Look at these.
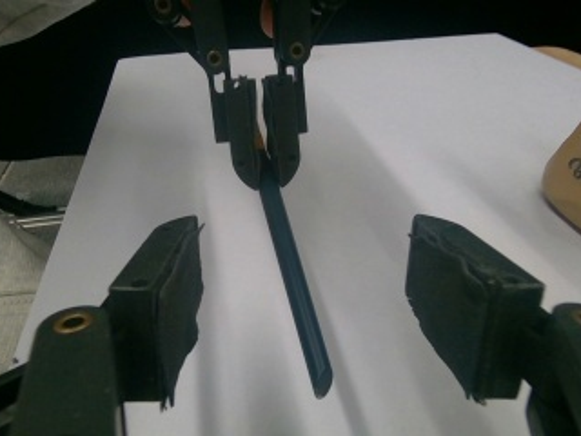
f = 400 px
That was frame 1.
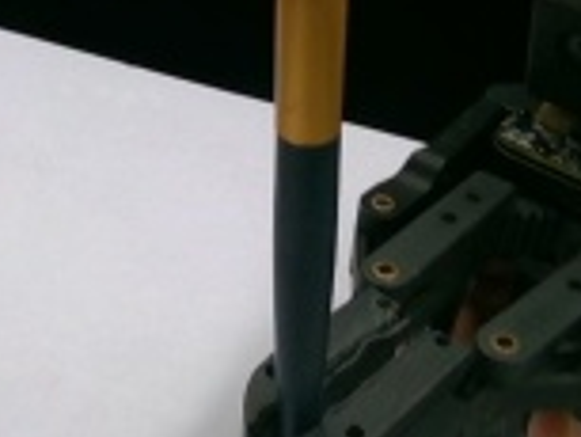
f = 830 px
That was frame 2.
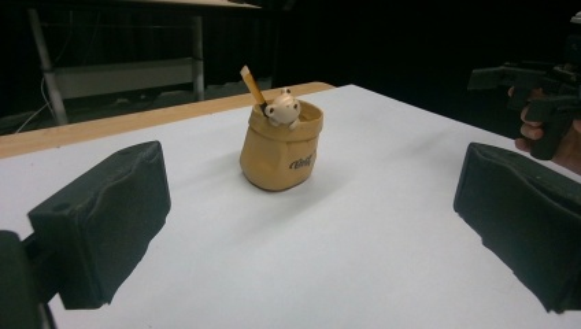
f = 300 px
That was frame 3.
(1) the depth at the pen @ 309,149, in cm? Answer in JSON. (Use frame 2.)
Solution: {"result_cm": 11.0}
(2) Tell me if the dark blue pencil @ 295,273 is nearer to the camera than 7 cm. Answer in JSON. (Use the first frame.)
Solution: {"result": false}
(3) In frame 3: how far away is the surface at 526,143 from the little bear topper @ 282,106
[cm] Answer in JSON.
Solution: {"result_cm": 33.0}
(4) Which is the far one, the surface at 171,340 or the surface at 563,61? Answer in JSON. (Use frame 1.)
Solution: {"result": "surface at 563,61"}
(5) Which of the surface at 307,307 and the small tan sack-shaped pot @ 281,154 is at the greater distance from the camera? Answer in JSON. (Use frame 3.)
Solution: {"result": "small tan sack-shaped pot @ 281,154"}
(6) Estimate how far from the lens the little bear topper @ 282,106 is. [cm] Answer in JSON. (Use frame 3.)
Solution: {"result_cm": 26.3}
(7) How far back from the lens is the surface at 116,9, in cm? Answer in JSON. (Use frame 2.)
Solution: {"result_cm": 103.9}
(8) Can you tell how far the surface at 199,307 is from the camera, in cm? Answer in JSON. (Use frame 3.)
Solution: {"result_cm": 19.5}
